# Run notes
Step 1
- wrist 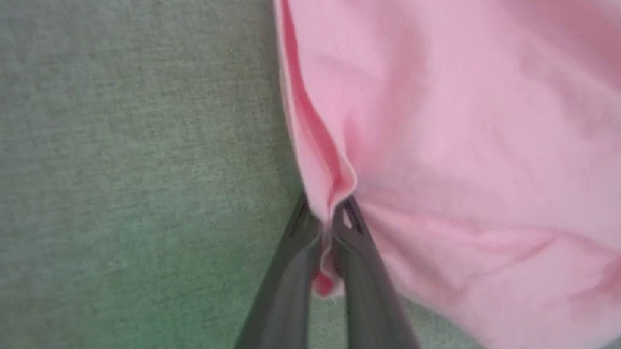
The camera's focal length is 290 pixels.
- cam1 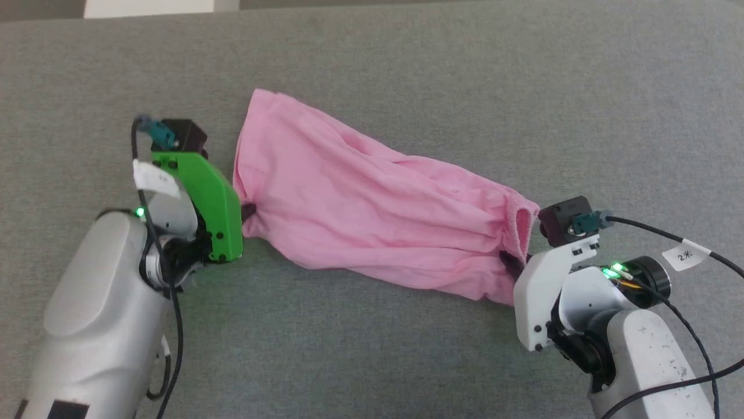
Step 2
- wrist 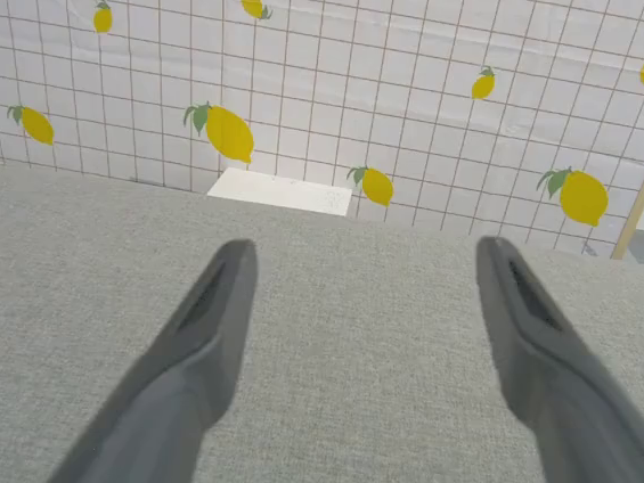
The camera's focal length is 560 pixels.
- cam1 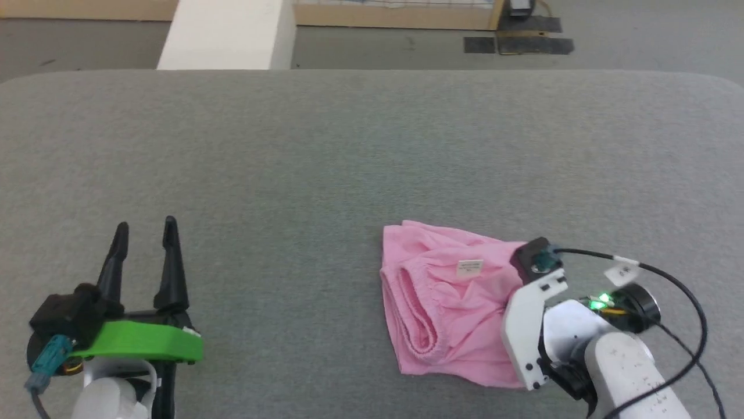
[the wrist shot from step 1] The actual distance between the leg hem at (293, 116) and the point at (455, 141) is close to 0.065m.
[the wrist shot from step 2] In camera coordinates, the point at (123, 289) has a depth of 0.301m.
